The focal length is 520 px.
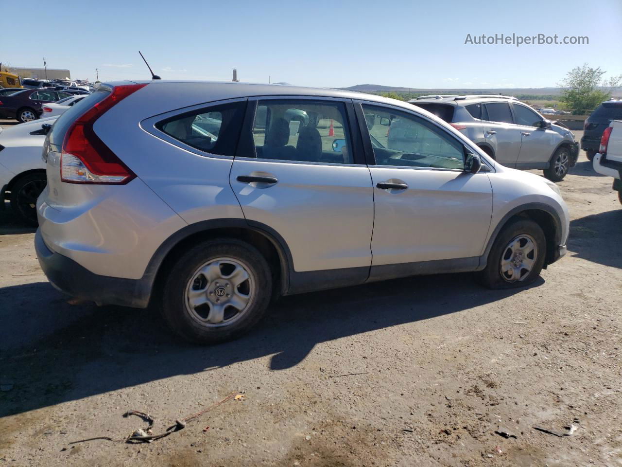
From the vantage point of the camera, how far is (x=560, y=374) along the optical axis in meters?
3.64

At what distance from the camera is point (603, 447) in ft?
9.45

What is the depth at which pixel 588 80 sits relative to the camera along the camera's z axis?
34.8m

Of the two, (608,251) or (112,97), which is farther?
(608,251)

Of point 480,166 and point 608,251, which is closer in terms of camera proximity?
point 480,166

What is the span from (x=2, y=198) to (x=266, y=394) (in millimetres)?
5516

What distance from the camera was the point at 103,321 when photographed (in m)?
4.16

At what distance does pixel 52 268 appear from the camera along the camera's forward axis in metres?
3.53

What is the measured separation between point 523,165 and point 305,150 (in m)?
8.82

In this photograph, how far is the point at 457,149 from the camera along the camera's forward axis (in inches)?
187

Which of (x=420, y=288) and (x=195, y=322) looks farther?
(x=420, y=288)

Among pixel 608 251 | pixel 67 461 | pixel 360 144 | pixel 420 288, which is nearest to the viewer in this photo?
pixel 67 461

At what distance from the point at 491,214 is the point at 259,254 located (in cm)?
226

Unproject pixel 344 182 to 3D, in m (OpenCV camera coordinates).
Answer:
(0.26, -0.40, 4.04)

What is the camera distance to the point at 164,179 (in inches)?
136

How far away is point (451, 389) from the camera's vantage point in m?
3.40

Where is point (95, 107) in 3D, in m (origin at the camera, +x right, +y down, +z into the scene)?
(-1.45, -0.85, 3.53)

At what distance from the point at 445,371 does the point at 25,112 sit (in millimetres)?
26285

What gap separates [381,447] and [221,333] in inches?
60.0

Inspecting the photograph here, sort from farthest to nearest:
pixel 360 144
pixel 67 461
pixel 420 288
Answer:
pixel 420 288, pixel 360 144, pixel 67 461

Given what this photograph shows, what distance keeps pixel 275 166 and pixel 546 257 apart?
319 cm

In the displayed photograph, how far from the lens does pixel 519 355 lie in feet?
12.8

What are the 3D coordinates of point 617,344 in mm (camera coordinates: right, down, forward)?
(2417, 872, 4121)
